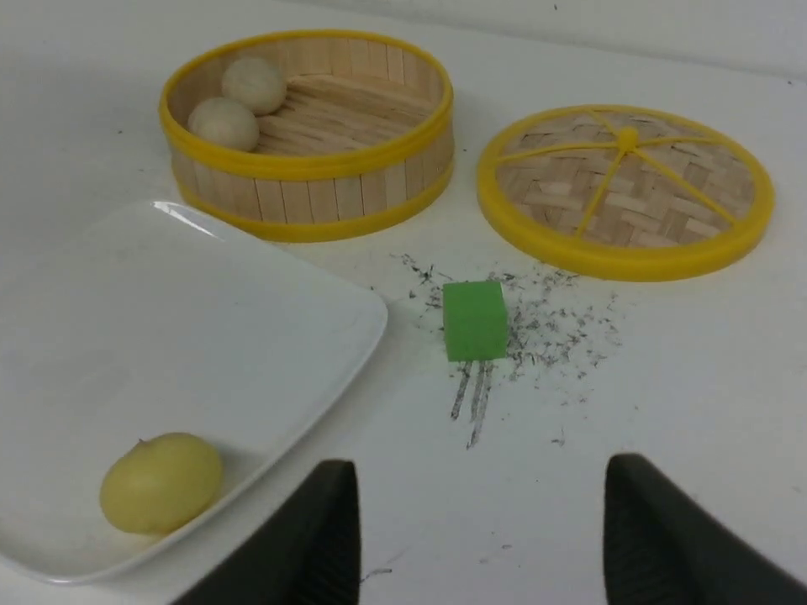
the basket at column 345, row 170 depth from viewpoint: 51.3 cm.
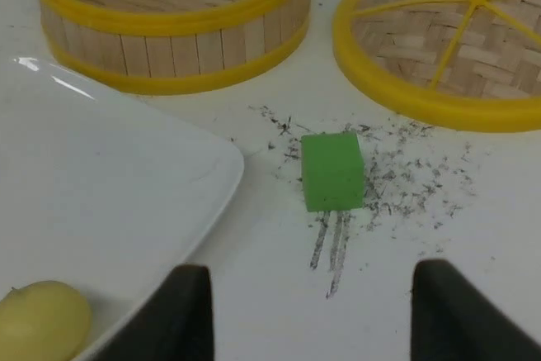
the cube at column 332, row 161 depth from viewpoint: 44.7 cm.
